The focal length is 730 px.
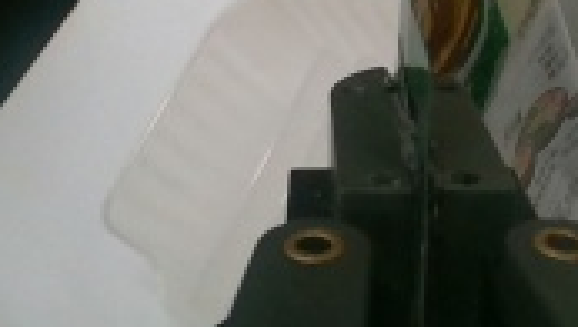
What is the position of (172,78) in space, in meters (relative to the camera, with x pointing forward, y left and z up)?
(0.487, 0.077, 0.058)

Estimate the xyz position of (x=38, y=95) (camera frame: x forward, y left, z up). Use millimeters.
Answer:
(565, 191, 54)

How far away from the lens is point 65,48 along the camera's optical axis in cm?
57.8

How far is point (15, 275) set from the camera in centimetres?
47.7

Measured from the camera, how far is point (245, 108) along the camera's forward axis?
34.8cm

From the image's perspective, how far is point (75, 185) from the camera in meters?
0.487

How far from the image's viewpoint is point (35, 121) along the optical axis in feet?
1.804

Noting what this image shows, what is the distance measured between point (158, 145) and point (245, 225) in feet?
0.176

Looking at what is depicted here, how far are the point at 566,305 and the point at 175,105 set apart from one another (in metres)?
0.274

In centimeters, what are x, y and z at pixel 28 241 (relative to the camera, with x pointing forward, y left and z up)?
(48.5, 16.7, -4.9)

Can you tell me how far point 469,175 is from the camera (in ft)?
0.265

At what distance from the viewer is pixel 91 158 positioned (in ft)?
1.614

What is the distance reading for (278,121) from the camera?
35.6 centimetres

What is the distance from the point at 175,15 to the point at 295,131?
21.8cm

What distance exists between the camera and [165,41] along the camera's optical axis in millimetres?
512
